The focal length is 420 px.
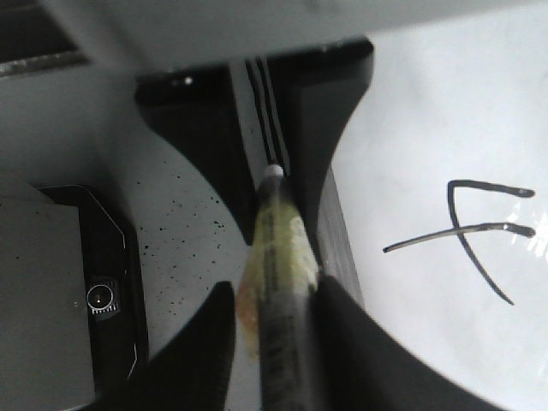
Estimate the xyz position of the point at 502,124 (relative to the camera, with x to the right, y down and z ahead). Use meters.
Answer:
(0.112, -0.036, 0.211)

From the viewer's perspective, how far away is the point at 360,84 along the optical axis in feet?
0.350

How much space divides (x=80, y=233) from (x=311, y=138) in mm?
841

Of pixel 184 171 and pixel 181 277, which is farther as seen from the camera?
pixel 184 171

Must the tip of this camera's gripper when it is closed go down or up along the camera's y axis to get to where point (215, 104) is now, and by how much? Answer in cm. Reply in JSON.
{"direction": "up", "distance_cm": 5.5}

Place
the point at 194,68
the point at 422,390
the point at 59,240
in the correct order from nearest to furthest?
the point at 422,390, the point at 194,68, the point at 59,240

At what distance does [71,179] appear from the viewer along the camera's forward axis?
1057 mm

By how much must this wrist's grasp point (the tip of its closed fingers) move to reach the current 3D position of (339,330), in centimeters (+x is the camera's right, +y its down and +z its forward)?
(1.2, -0.4, -3.1)

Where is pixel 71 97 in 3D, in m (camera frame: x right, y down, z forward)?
(-0.541, -0.261, 1.111)

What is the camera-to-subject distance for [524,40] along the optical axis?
0.207 metres

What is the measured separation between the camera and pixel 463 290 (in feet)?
0.721

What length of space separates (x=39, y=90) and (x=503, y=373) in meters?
1.206

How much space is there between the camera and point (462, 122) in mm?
223

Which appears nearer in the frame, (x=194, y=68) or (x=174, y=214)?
(x=194, y=68)

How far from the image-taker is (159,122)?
106 millimetres

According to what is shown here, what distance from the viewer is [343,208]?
26.5 cm

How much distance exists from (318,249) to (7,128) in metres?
1.075

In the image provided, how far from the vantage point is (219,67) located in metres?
0.104

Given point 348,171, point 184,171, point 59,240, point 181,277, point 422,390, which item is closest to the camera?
point 422,390

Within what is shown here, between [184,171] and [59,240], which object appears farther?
[184,171]

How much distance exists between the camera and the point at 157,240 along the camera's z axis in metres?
1.060

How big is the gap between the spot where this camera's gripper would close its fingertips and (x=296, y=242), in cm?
1.9

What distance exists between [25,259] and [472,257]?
25.10 inches

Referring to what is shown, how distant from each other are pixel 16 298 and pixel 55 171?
0.534m

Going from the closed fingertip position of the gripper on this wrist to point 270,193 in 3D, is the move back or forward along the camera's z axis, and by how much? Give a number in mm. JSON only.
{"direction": "forward", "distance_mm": 27}

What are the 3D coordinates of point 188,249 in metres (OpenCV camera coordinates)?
(-0.226, 0.135, 1.070)

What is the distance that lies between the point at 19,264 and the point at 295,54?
25.79 inches
